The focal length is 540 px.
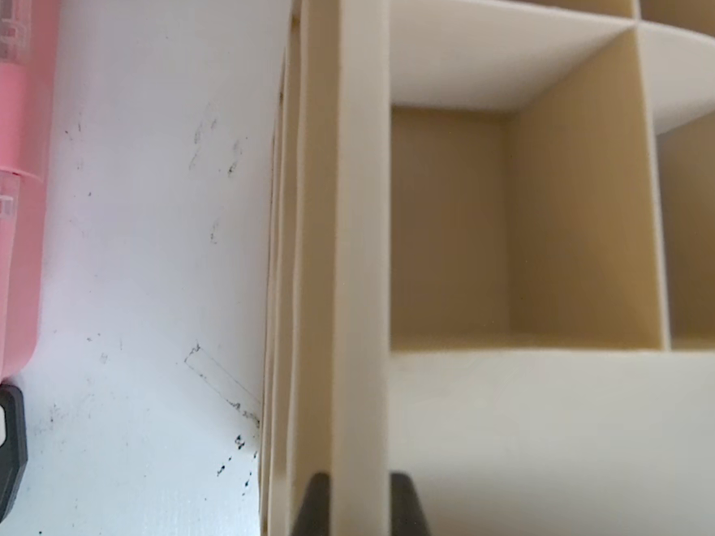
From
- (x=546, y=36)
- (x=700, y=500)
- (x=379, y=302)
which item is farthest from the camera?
(x=700, y=500)

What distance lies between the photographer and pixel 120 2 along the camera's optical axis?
13.21 inches

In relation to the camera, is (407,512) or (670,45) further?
(670,45)

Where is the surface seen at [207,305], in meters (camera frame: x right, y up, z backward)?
(-0.095, -0.020, -0.349)

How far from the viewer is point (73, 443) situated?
1.103 feet

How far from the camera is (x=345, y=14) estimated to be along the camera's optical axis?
0.079 metres

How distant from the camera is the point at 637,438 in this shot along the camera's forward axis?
17.2cm

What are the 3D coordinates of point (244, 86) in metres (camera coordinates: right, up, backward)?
(-0.075, 0.115, -0.351)

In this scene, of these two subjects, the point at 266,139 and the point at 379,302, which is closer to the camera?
the point at 379,302

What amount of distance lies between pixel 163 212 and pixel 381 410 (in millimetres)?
298

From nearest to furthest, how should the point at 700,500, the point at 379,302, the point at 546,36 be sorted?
the point at 379,302
the point at 546,36
the point at 700,500

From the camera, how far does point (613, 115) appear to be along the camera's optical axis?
128 mm

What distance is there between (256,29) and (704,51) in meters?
0.292

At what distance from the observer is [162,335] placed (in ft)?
1.130

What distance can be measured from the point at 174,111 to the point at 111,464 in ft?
0.672

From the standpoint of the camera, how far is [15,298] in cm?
27.8

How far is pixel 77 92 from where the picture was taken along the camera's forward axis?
33.1 centimetres

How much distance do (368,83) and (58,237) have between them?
31.2 centimetres

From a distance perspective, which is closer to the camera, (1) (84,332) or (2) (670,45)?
(2) (670,45)

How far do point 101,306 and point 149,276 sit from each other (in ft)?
0.104

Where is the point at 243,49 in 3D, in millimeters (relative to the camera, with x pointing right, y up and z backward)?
(-77, 139, -351)

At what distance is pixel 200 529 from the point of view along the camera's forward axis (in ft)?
1.152

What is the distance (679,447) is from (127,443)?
294 mm
